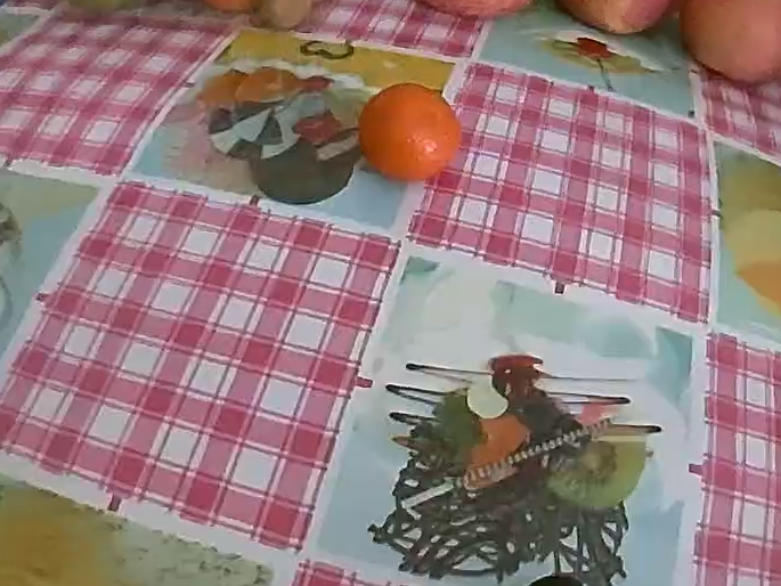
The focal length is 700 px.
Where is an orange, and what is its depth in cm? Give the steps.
Pixel: (411, 127)
Edge pixels: (359, 131), (460, 131)
Size in the image = 460 - 359 = 101 px
True size ≈ 3.9 cm
Distance from the camera = focal length · true size / size in the image = 700 · 3.9 / 101 = 27.0 cm
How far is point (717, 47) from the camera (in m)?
0.330
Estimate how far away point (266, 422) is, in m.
0.223
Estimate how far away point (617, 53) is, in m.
0.347
